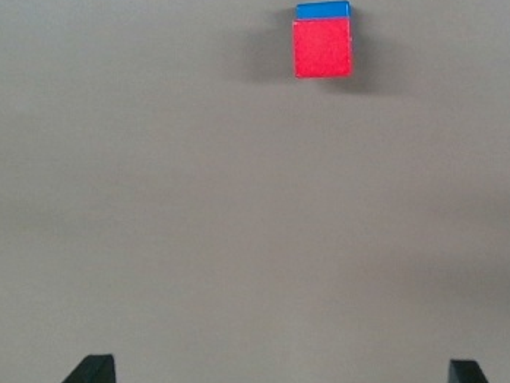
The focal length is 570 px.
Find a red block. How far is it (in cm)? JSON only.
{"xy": [319, 40], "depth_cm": 49.7}
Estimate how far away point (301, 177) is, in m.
0.607
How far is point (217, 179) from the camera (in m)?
0.608
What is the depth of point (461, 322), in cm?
64.4
